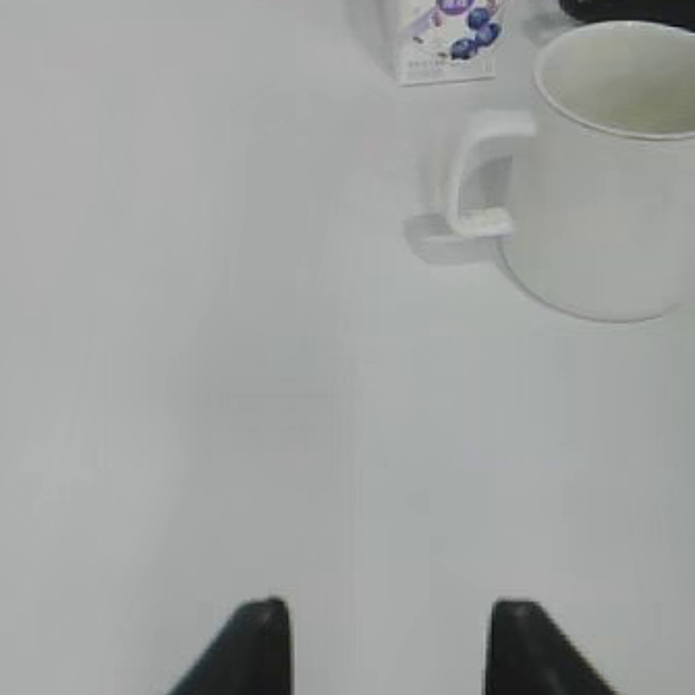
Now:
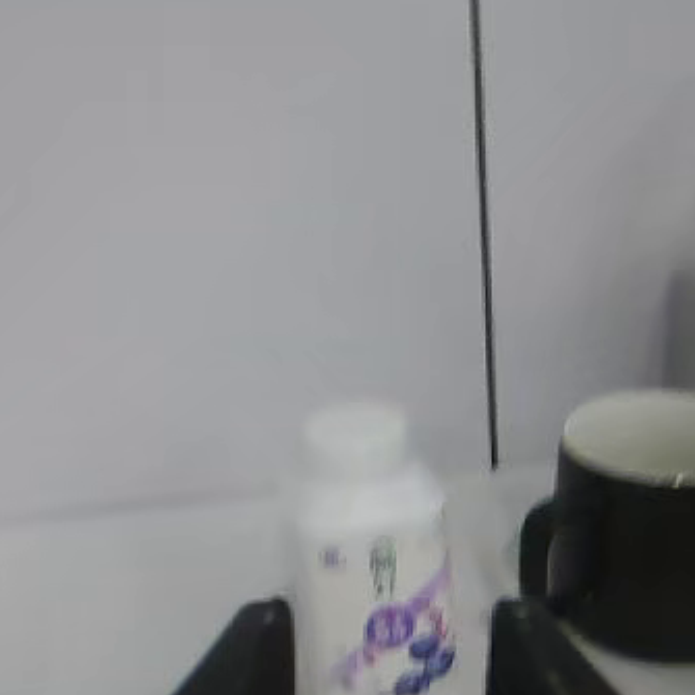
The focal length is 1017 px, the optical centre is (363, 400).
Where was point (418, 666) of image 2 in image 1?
[471, 35]
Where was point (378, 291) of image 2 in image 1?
out of view
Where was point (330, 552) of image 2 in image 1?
out of view
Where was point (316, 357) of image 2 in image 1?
out of view
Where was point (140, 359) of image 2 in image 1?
out of view
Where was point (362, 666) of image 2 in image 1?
[430, 27]
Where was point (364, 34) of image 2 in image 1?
out of view
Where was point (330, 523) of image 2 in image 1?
out of view
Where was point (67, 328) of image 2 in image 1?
out of view
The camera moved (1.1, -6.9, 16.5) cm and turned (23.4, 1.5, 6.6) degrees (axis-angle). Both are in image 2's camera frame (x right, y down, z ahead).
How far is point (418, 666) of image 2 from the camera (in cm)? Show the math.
Match in image 1: (471, 35)
Lens distortion: small
With the camera's turn undone = (471, 35) rotated by (-23.4, -1.5, -6.6) degrees = (422, 457)
Shift in y = 457 - 666 = -209 px
Pixels from centre = 457 - 400 = 57 px
Depth = (focal length × move down - pixels from centre × move ahead) / shift = (1017 × (-6.9) - 57 × 16.5) / (-209) = (-7017.3 - 940.5) / (-209) = -7957.8 / (-209) = 38.1 cm
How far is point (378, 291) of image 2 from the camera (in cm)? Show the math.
Match in image 1: out of view, so can't triangulate
Depth by eye ≈ 54.1 cm
